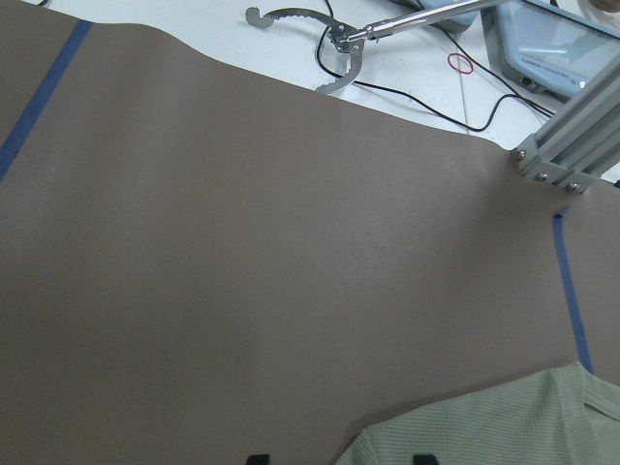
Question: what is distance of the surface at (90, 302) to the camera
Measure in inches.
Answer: 9.4

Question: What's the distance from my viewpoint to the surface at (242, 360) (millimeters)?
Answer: 247

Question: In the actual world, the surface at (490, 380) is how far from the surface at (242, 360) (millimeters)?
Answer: 159

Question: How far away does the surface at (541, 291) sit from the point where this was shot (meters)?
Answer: 0.338

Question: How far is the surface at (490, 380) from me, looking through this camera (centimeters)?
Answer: 28.7

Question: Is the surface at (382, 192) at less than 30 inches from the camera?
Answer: Yes.

